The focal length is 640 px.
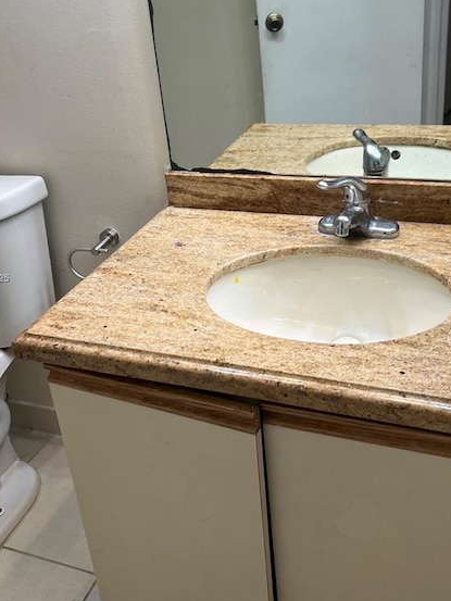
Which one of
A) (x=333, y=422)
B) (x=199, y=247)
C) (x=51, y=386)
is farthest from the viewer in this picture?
(x=199, y=247)

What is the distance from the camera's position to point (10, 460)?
67.1 inches

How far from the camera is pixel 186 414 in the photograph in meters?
0.89

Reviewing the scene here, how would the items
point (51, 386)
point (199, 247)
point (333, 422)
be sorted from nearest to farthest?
point (333, 422)
point (51, 386)
point (199, 247)

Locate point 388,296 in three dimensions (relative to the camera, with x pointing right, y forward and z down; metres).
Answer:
(0.28, 1.10, -0.01)

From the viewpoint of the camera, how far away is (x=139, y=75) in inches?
49.8

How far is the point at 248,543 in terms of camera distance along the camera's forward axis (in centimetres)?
96

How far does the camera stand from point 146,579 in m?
1.12

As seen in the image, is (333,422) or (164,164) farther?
(164,164)

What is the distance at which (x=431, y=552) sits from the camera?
843 millimetres

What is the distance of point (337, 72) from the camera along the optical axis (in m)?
1.16

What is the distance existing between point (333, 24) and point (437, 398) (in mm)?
724

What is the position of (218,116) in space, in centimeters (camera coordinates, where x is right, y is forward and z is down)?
(-1, 128, -37)

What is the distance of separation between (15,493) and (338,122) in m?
1.22

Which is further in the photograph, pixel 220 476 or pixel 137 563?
pixel 137 563

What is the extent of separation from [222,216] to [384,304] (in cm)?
37

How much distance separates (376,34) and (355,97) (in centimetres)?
11

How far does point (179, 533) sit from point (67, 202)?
0.82 metres

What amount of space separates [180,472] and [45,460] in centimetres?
99

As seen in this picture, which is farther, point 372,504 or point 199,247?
point 199,247

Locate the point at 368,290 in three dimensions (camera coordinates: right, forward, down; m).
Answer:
(0.25, 1.12, -0.02)

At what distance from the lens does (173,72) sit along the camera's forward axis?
4.14 feet

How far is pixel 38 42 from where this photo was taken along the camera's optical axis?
4.29ft
